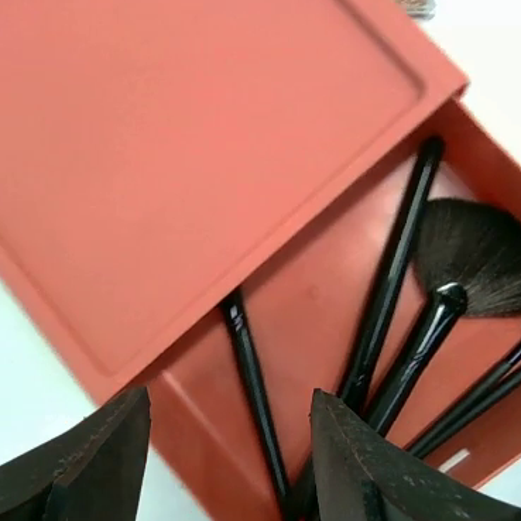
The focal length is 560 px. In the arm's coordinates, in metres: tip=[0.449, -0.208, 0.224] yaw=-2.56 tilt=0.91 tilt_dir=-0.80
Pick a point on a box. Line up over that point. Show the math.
Box: pixel (143, 154)
Spot straight below the gripper: (300, 372)
Offset right in the image ≈ -0.051 m
Offset up in the image ≈ 0.090 m
Image right, in the arm's axes = (cos(yaw), sin(yaw)) = (cos(-2.56), sin(-2.56)) = (-0.836, -0.549)
Image up, in the arm's axes = (-sin(yaw), cos(yaw)) = (0.549, -0.836)
Move = offset right * image right + offset up * image up = -0.051 * (-0.836, -0.549) + 0.090 * (0.549, -0.836) = (0.092, -0.047) m
New position = tip + move = (0.449, -0.208) + (0.092, -0.047) = (0.541, -0.255) m
Length of the move = sqrt(0.092^2 + (-0.047)^2) = 0.103 m
Lined up to begin with (within 0.02 m)? 0.103 >= 0.02, so no
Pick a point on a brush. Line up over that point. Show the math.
Brush: pixel (235, 312)
Spot straight below the gripper: (300, 372)
Offset right in the image ≈ -0.031 m
Offset up in the image ≈ 0.029 m
Image right, in the arm's axes = (cos(yaw), sin(yaw)) = (cos(-2.56), sin(-2.56)) = (-0.836, -0.549)
Image up, in the arm's axes = (-sin(yaw), cos(yaw)) = (0.549, -0.836)
Move = offset right * image right + offset up * image up = -0.031 * (-0.836, -0.549) + 0.029 * (0.549, -0.836) = (0.042, -0.007) m
New position = tip + move = (0.449, -0.208) + (0.042, -0.007) = (0.491, -0.215) m
Length of the move = sqrt(0.042^2 + (-0.007)^2) = 0.043 m
Lined up to begin with (within 0.02 m)? 0.043 >= 0.02, so no
